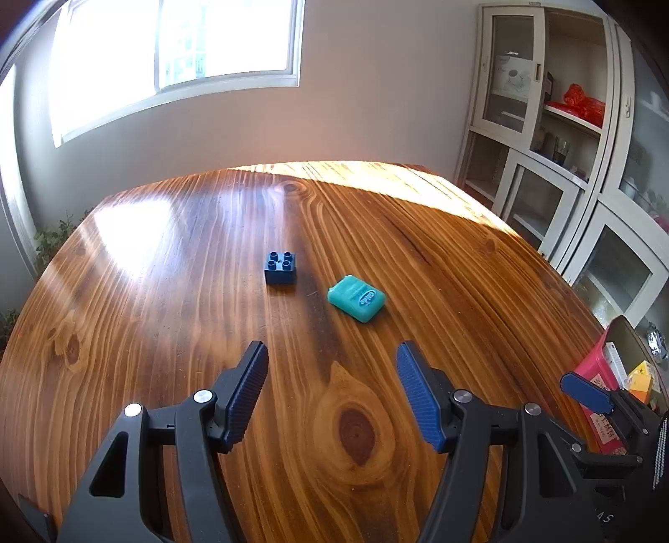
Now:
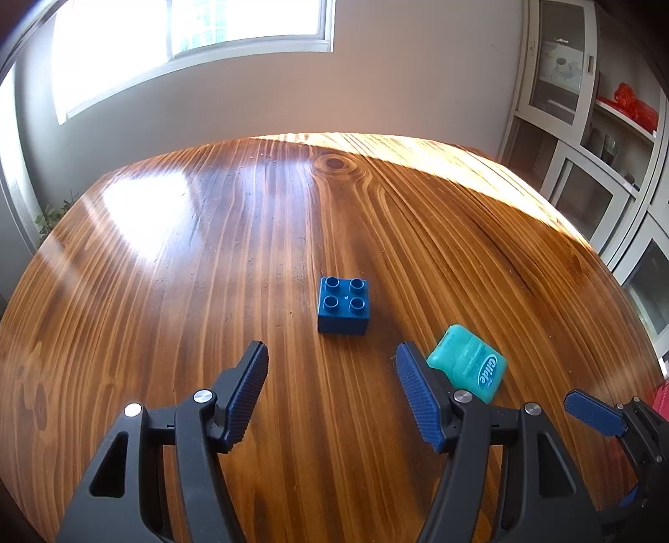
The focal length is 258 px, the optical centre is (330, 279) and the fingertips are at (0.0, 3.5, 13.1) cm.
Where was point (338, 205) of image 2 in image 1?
[288, 219]
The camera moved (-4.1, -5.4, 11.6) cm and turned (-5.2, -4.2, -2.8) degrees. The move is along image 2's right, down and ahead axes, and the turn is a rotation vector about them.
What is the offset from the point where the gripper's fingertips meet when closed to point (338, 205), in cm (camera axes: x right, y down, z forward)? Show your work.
Match in image 1: (288, 219)
Lens distortion: too large to triangulate
Depth by eye: about 27.2 cm
Right of the camera: about 0.9 cm
Down from the camera: about -8.0 cm
From the fingertips = (right, down, depth) - fingertips = (0.9, -8.0, 27.2) - (0.0, 3.5, 13.1) = (0.9, -11.5, 14.1) cm
Between the fingers? no
